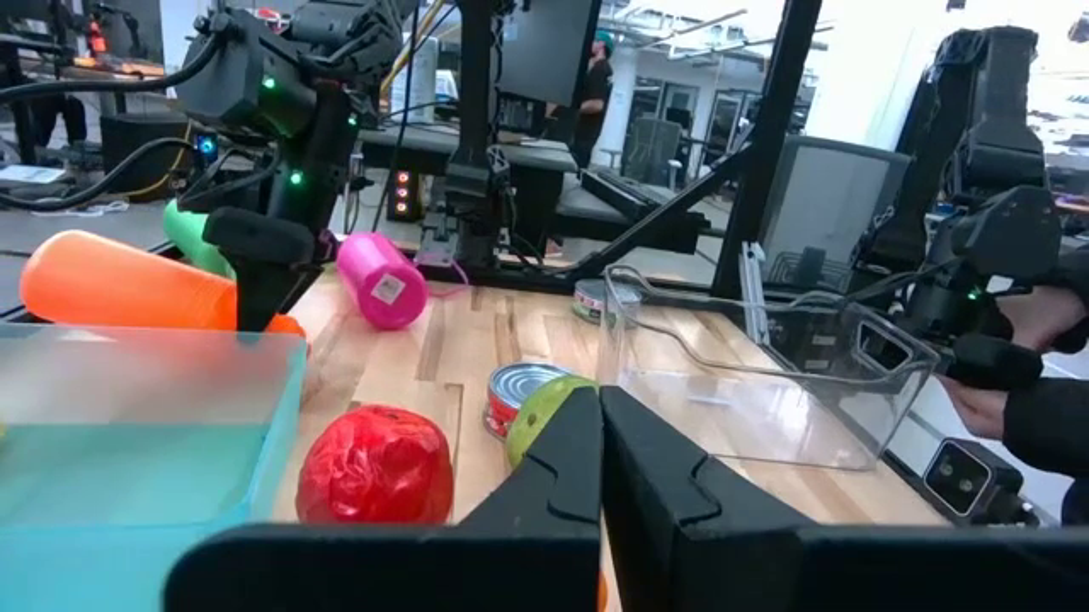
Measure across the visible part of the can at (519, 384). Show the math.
True size ≈ 6.7 cm
Edges: (483, 420), (541, 364)
Apparent size = √((541 - 483)² + (420 - 364)²) = 81 px
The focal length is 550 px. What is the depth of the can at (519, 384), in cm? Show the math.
Distance from the camera = focal length × true size / apparent size = 550 × 6.7 / 81 = 45.5 cm
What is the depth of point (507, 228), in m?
0.802
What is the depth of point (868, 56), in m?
3.737
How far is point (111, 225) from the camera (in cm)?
316.6
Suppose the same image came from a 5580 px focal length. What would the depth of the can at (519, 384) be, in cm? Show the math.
Distance from the camera = focal length × true size / apparent size = 5580 × 6.7 / 81 = 461.6 cm
